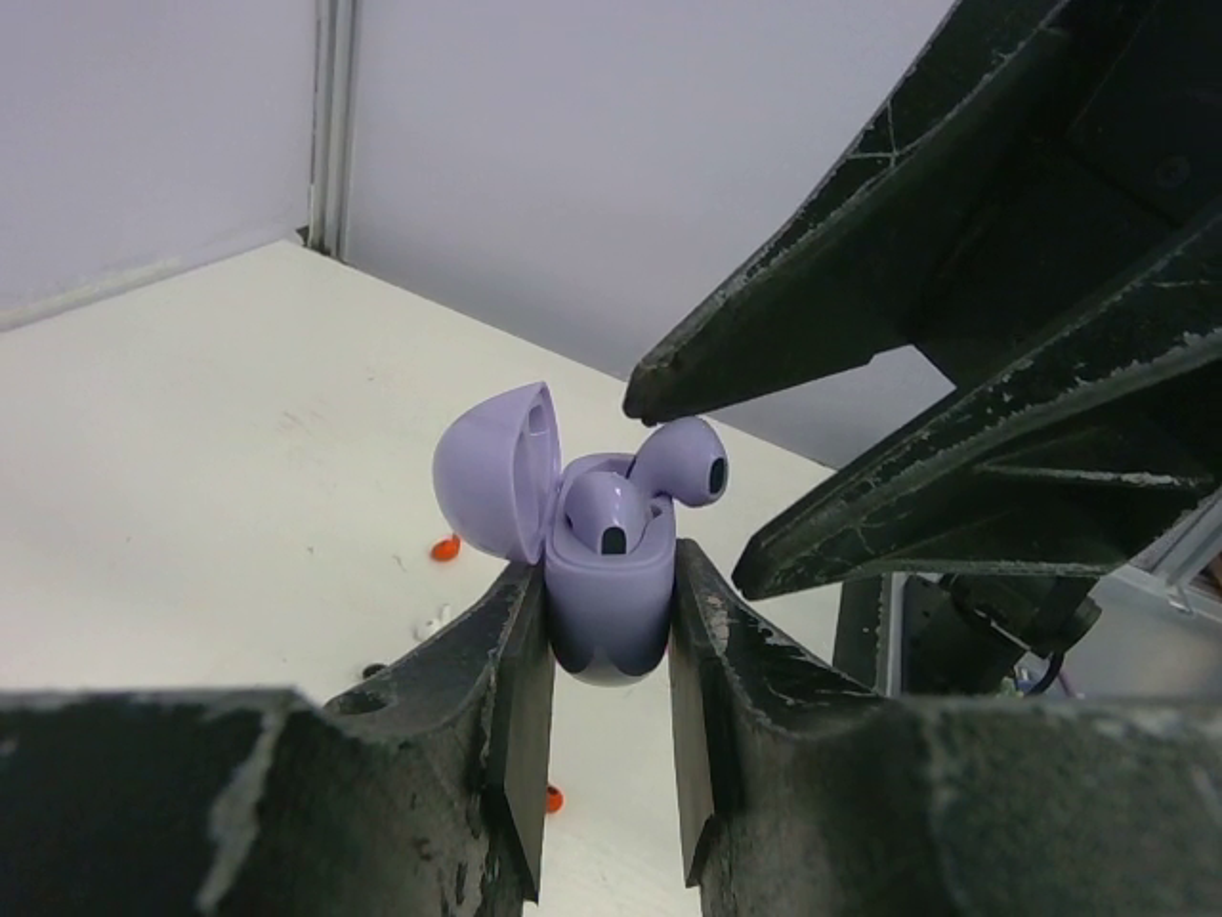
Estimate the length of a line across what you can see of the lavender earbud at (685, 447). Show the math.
Actual size: about 1.4 cm
Opposite edges: (672, 497), (693, 418)
Size in pixels = sqrt((693 - 672)^2 + (497 - 418)^2) = 82 px
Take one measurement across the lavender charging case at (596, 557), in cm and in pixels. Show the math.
Actual size: about 4.9 cm
Opposite edges: (476, 406), (665, 644)
Size in pixels = sqrt((665 - 476)^2 + (644 - 406)^2) = 304 px
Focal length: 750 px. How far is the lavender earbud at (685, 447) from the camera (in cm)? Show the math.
Depth = focal length * actual size / size in pixels = 750 * 1.4 / 82 = 12.8 cm
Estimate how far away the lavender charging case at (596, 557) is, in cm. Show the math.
Depth = focal length * actual size / size in pixels = 750 * 4.9 / 304 = 12.1 cm
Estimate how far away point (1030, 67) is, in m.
0.116
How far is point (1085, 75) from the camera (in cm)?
12.5
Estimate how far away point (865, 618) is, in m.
0.608
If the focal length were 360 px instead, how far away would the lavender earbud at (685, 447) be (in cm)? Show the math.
Depth = focal length * actual size / size in pixels = 360 * 1.4 / 82 = 6.1 cm
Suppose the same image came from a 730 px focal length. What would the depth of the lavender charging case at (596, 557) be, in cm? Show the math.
Depth = focal length * actual size / size in pixels = 730 * 4.9 / 304 = 11.8 cm
